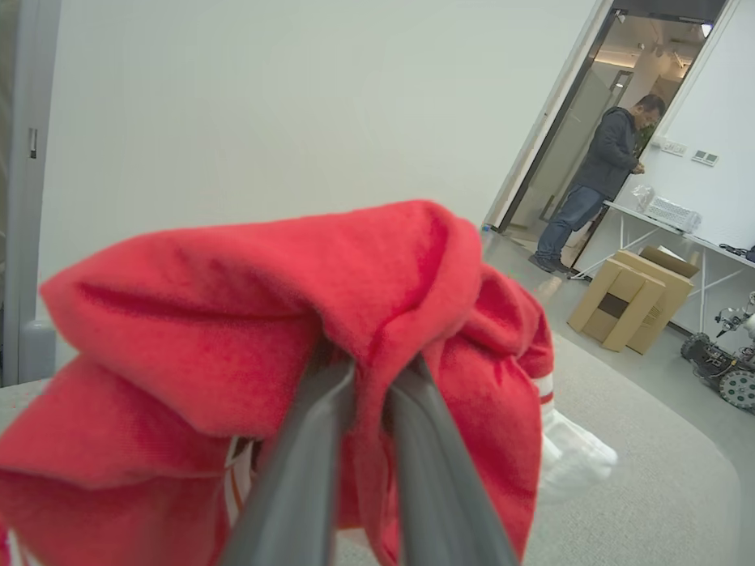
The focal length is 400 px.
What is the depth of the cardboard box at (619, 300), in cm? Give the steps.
Physical size ~ 46.7 cm
Edges: (596, 338), (637, 271)
Size in pixels = sqrt((637 - 596)**2 + (338 - 271)**2) = 79 px
Depth = focal length * physical size / size in pixels = 400 * 46.7 / 79 = 236.5 cm
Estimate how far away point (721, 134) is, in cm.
277.1
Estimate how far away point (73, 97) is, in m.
0.451
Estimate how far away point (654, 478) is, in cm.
54.8
